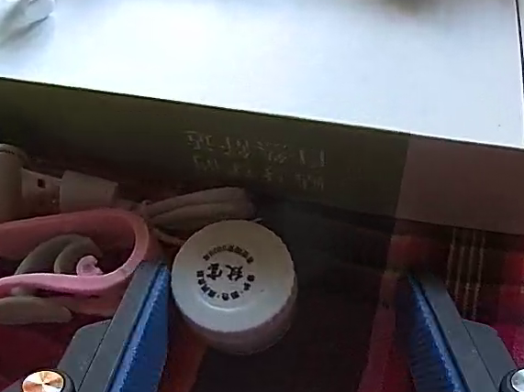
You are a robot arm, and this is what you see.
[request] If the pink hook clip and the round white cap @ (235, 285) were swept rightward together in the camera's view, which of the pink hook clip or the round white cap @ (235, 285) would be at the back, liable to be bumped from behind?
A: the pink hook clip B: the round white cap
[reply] A
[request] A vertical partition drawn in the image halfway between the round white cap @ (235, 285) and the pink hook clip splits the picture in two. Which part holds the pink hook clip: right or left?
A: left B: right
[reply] A
